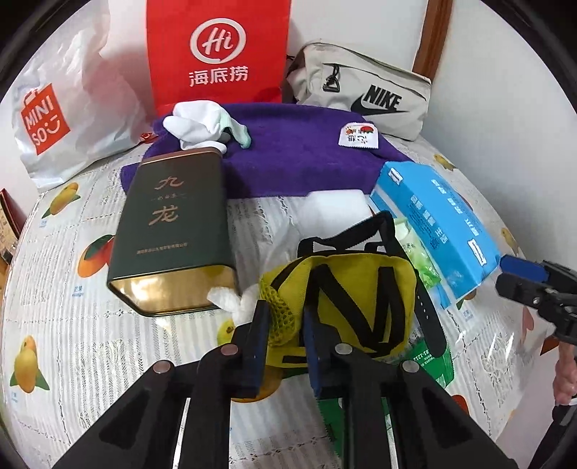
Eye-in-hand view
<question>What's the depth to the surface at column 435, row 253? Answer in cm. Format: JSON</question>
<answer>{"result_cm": 17.1}</answer>
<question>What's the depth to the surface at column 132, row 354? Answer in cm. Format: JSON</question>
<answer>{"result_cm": 12.2}</answer>
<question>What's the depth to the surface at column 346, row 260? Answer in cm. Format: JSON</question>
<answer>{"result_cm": 12.9}</answer>
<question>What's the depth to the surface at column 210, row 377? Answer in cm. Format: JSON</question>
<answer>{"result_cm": 6.2}</answer>
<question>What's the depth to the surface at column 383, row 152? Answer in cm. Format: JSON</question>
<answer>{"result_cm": 29.0}</answer>
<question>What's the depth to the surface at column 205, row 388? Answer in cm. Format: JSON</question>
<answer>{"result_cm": 5.6}</answer>
